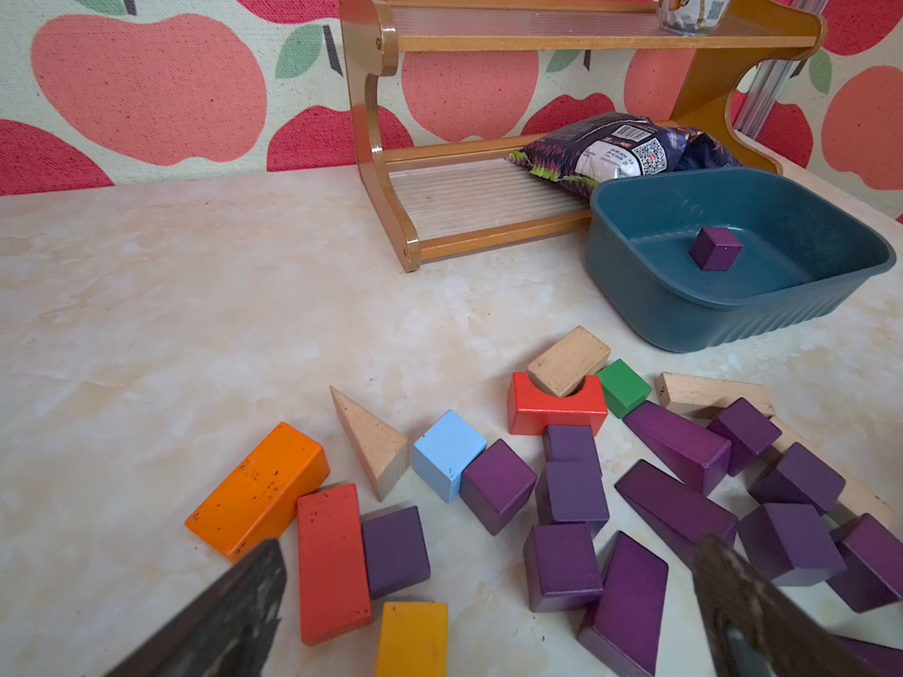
Query: Determine whether the purple brick at [690, 449] is narrower than 0.01 meters.
[A] Yes [B] No
Result: B
Query: I need the width of the orange block at [245, 515].
[A] 0.037 meters [B] 0.074 meters [C] 0.052 meters [D] 0.026 meters
Result: A
Query: What depth does the camera see the teal storage bin at?
[A] 0.742 meters [B] 0.380 meters
Result: B
Query: Identify whichever of the orange block at [245, 515] and the purple brick at [690, 449] lies farther from the camera.
[A] the orange block [B] the purple brick
Result: B
